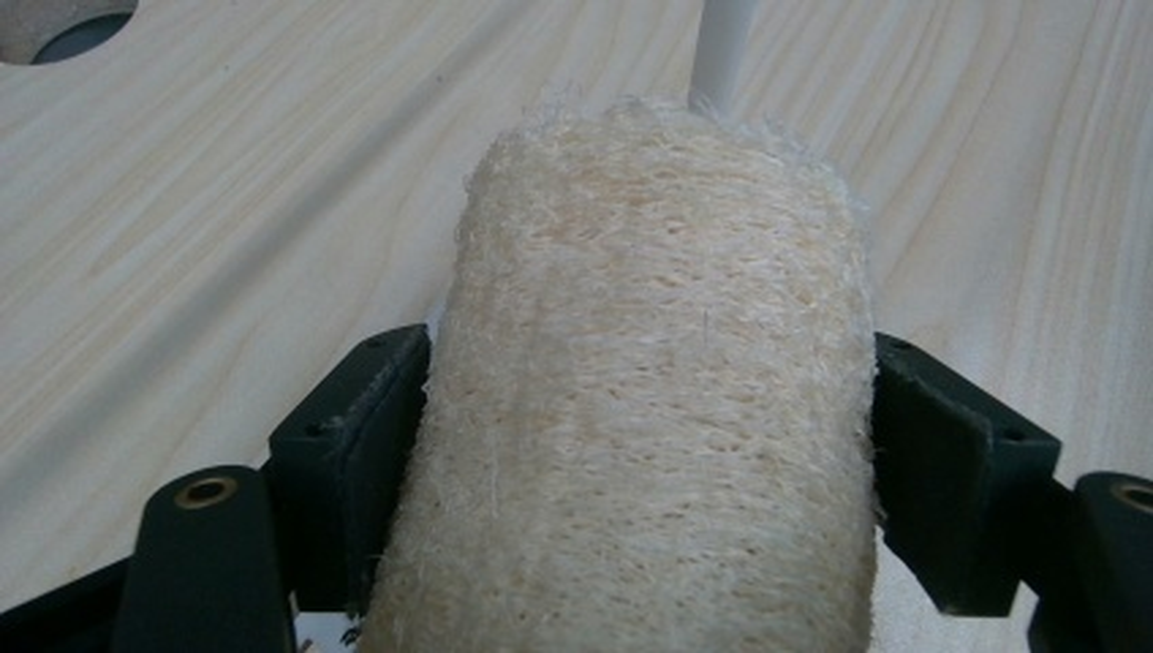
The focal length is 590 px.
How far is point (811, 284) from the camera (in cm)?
7.2
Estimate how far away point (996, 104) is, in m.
0.17
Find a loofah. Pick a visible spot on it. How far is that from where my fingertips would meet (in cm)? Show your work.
Where the fingertips would meet: at (627, 366), depth ≈ 11.4 cm
Loofah: at (654, 395), depth ≈ 6.3 cm
Forward = object depth - fingertip depth = 6.3 - 11.4 = -5.1 cm
Right of the fingertips ≈ -0.1 cm
Down from the fingertips ≈ 0.0 cm
Distance = √(forward² + right² + down²) = √((-5.1)² + (-0.1)² + 0.0²) = 5.1 cm
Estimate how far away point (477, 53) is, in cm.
18.4
